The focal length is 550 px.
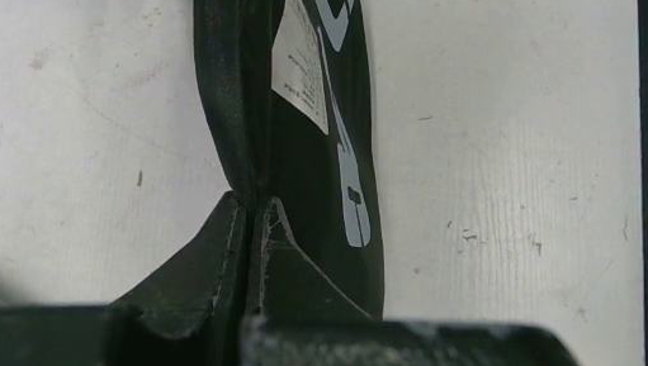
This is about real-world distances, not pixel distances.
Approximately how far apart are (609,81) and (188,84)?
11.65 inches

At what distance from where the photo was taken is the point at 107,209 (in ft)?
1.311

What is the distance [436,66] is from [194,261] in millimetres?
328

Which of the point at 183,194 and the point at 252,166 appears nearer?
the point at 252,166

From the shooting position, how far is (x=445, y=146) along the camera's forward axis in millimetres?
390

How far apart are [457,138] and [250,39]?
26.1 cm

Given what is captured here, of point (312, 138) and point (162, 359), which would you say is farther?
point (312, 138)

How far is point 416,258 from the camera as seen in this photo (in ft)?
1.266

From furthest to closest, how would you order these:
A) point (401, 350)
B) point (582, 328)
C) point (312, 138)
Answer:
1. point (582, 328)
2. point (312, 138)
3. point (401, 350)

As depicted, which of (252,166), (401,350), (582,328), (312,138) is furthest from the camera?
(582,328)

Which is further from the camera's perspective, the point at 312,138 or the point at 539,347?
the point at 312,138

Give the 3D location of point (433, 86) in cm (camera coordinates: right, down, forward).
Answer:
(7.6, -6.8, 39.3)

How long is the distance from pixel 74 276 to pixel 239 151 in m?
0.313

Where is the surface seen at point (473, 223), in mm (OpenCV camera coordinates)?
(100, 27, 385)

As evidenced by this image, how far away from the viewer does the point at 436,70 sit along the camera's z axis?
1.291 ft

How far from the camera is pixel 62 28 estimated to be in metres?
0.411

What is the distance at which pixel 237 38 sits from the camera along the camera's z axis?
5.87 inches

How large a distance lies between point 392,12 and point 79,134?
0.832 ft

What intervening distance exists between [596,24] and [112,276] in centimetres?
38.8

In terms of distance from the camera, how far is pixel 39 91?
1.342 feet

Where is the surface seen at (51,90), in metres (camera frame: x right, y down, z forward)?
(-0.214, -0.072, 0.409)

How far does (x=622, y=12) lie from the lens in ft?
1.275

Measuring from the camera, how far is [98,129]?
40.4 centimetres
